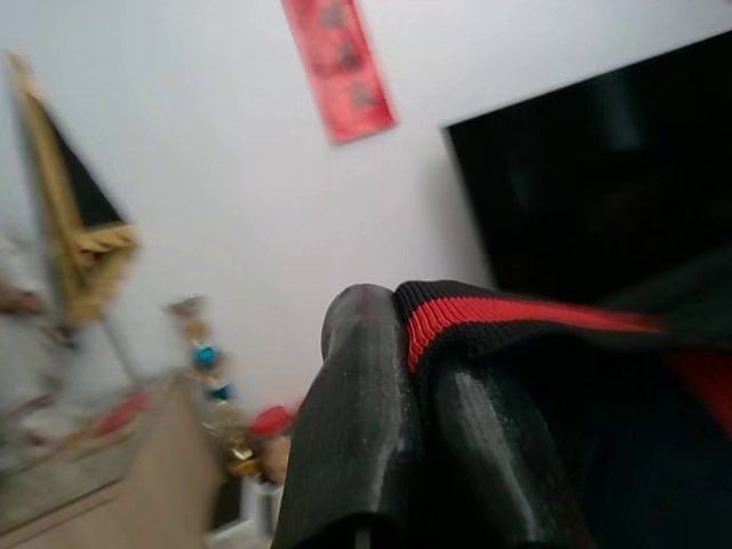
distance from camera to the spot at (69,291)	90.8 centimetres
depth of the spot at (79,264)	91.3 centimetres
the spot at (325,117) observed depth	108.0 centimetres
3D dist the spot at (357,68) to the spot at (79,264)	73.6 centimetres
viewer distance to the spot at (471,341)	6.4 centimetres
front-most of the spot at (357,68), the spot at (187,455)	The spot at (187,455)
